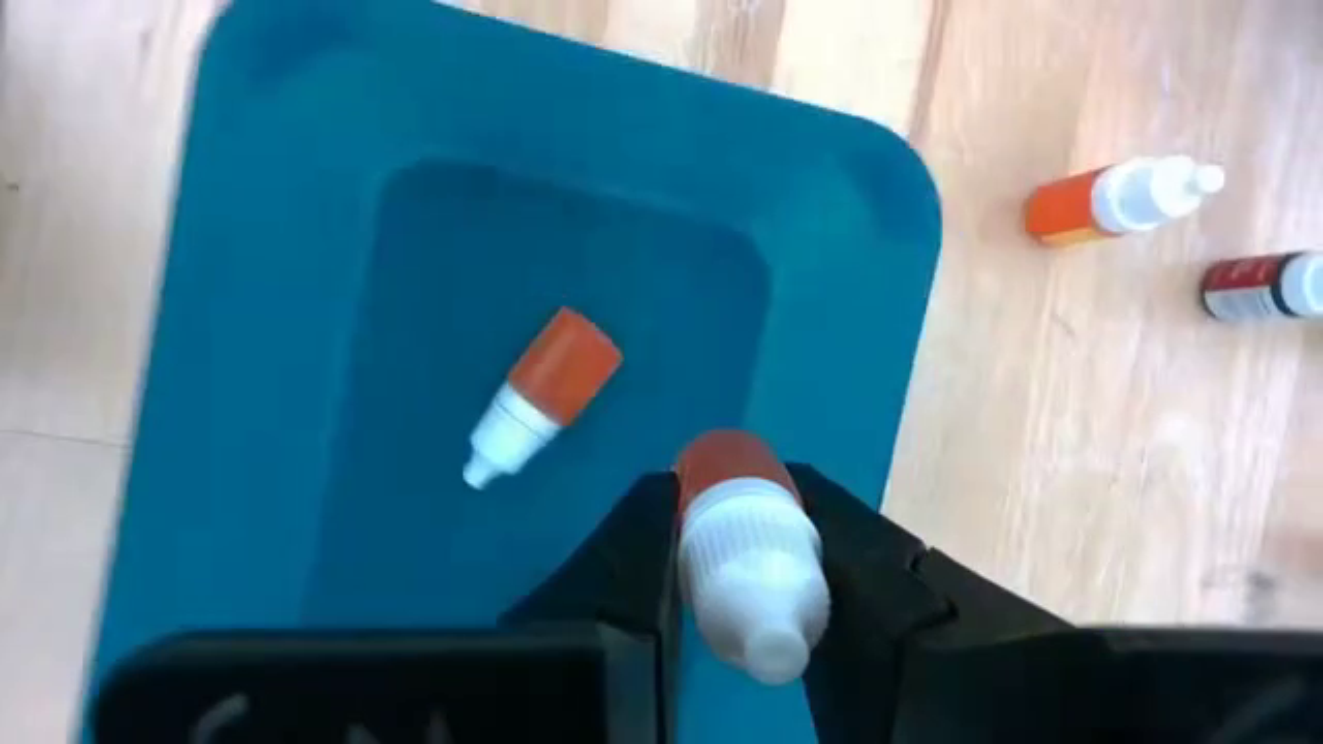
**Tell me the x, y and z of the orange-capped dropper bottle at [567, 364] as seen from the camera, in mm, with x right, y forward, z up.**
(-25, 171, 3)

